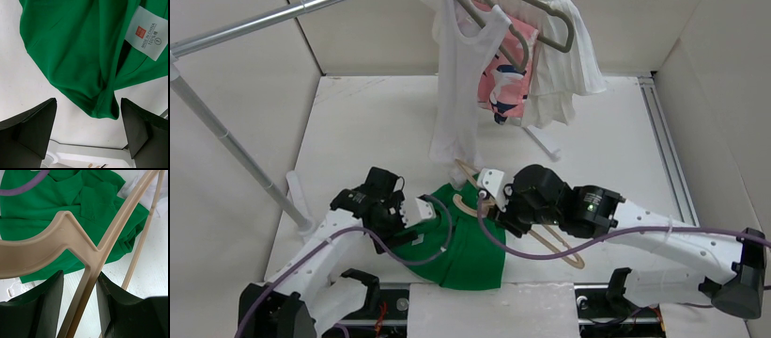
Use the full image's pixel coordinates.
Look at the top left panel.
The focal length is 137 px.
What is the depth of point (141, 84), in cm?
17.4
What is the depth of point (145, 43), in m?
0.10
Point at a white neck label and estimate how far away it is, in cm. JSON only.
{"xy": [151, 33], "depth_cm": 9.6}
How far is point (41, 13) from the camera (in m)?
0.13
